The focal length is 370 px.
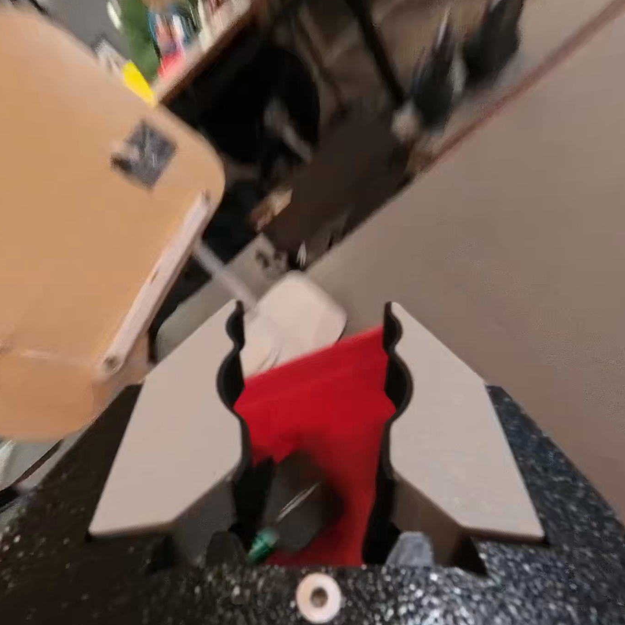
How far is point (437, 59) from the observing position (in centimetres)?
49.0

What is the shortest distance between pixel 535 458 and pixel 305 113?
2288 millimetres

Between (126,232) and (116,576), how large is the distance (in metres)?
0.351

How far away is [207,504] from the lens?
64 mm

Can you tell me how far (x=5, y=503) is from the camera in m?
0.426

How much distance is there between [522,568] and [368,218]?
19.87 inches

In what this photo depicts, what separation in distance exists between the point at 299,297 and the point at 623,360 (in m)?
0.331

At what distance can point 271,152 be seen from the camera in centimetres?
204.5

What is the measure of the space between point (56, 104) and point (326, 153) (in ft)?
1.098

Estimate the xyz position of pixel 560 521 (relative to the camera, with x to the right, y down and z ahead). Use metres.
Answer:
(0.042, 0.036, 0.060)

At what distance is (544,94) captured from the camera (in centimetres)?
44.3

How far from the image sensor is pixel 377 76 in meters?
2.660

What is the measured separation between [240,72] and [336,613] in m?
1.853

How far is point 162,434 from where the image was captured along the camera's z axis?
7.6 centimetres

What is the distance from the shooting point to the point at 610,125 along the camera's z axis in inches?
14.25

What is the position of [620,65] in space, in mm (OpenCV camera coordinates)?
(316, -250, 399)

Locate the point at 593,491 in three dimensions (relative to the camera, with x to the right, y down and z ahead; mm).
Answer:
(52, 33, 65)

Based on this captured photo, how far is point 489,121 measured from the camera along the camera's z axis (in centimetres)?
47.3
